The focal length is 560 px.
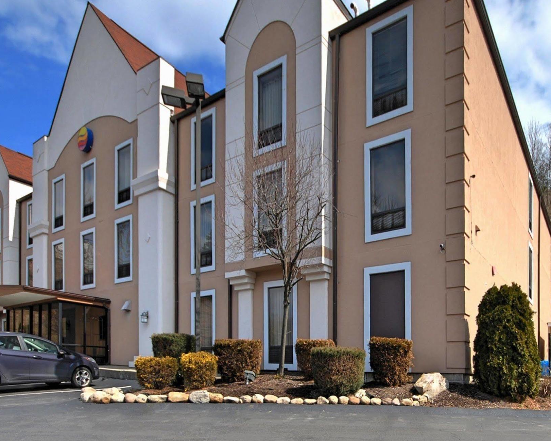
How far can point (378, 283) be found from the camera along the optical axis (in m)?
13.8

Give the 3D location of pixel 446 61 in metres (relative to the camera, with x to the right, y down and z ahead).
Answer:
(4.03, -3.74, 13.28)

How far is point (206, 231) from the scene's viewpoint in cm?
1890

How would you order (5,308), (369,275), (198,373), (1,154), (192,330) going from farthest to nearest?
(1,154) > (5,308) > (192,330) > (369,275) > (198,373)

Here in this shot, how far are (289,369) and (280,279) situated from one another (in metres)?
2.49

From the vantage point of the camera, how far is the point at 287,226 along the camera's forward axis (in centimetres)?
1306

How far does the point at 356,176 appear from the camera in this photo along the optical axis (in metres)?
14.6

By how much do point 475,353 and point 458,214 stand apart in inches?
120

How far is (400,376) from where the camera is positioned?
37.8 feet

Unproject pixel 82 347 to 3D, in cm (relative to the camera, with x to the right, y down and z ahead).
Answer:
(-767, 506, 2181)

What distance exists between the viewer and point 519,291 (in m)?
11.6

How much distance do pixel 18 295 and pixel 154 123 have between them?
8.45 metres

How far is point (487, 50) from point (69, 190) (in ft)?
59.4

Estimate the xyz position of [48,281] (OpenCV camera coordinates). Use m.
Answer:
(-10.66, 2.85, 25.79)

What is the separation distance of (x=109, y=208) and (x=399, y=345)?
14.6 meters

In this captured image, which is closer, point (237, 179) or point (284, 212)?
point (284, 212)

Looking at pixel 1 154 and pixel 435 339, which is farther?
pixel 1 154

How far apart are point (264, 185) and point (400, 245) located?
357cm

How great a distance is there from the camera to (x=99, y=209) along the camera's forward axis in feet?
75.4

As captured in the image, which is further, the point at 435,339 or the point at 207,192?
the point at 207,192

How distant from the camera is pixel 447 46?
13.3 metres

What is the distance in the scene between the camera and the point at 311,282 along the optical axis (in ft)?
48.7

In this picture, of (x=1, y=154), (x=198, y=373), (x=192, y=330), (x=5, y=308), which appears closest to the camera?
(x=198, y=373)
